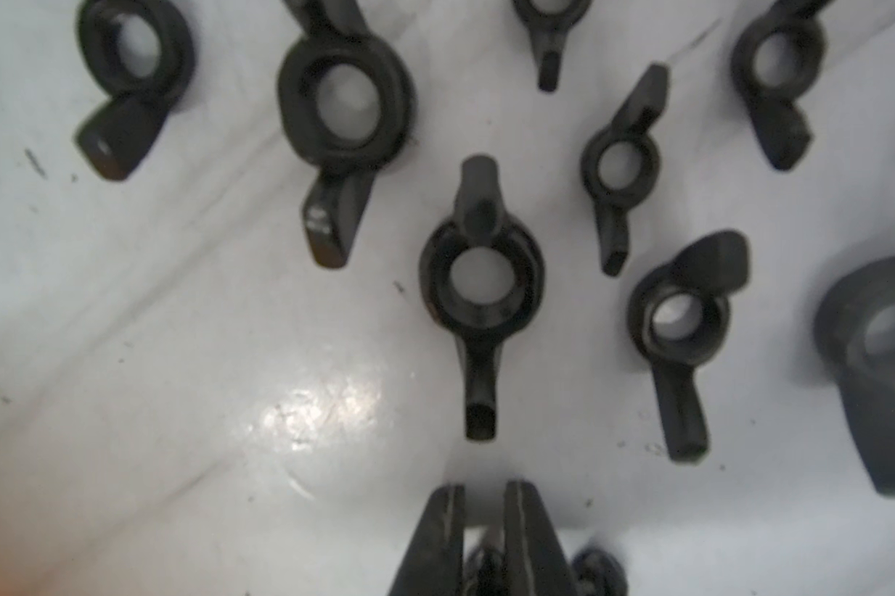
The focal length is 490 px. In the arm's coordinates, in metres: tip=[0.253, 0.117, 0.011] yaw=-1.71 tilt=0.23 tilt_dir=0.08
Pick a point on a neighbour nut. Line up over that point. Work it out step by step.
Neighbour nut: at (480, 370)
Going straight down, the gripper lands at: (492, 507)
Offset right in the picture ~ -0.002 m
Offset up in the picture ~ 0.035 m
Picture right, in the arm's axes = (cos(yaw), sin(yaw)) = (cos(-1.71), sin(-1.71)) = (-0.139, -0.990)
Picture up, in the arm's axes = (-sin(yaw), cos(yaw)) = (0.990, -0.139)
Move = offset right * picture right + offset up * picture up = -0.002 * (-0.139, -0.990) + 0.035 * (0.990, -0.139) = (0.035, -0.003) m
New position = tip + move = (0.253, 0.117) + (0.035, -0.003) = (0.288, 0.114) m
Length of the move = sqrt(0.035**2 + (-0.003)**2) = 0.035 m
Lined up before the move (within 0.02 m)? 0.035 >= 0.02, so no
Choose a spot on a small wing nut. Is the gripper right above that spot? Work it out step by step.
Small wing nut: at (486, 573)
Going straight down, the gripper lands at: (492, 507)
Offset right in the picture ~ -0.001 m
Offset up in the picture ~ -0.013 m
Picture right, in the arm's axes = (cos(yaw), sin(yaw)) = (cos(-1.71), sin(-1.71)) = (-0.139, -0.990)
Picture up, in the arm's axes = (-sin(yaw), cos(yaw)) = (0.990, -0.139)
Move = offset right * picture right + offset up * picture up = -0.001 * (-0.139, -0.990) + (-0.013) * (0.990, -0.139) = (-0.013, 0.003) m
New position = tip + move = (0.253, 0.117) + (-0.013, 0.003) = (0.240, 0.120) m
Length of the move = sqrt((-0.013)**2 + 0.003**2) = 0.013 m
Lined up (within 0.02 m)? 0.013 < 0.02, so yes
